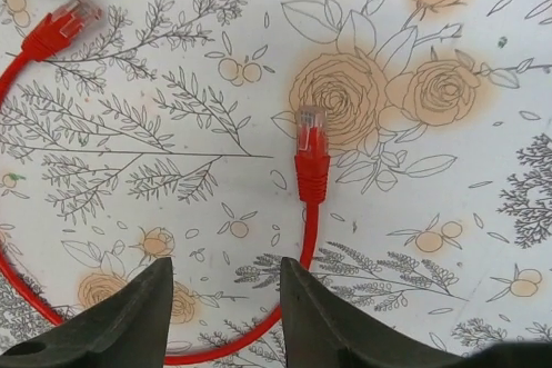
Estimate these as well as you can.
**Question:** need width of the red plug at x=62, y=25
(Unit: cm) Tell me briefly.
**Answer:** Probably around 1.6 centimetres.

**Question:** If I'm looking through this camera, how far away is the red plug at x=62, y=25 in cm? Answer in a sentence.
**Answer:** Its depth is about 19.1 centimetres.

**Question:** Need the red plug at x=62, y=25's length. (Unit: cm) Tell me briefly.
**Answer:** Best guess, 4.0 centimetres.

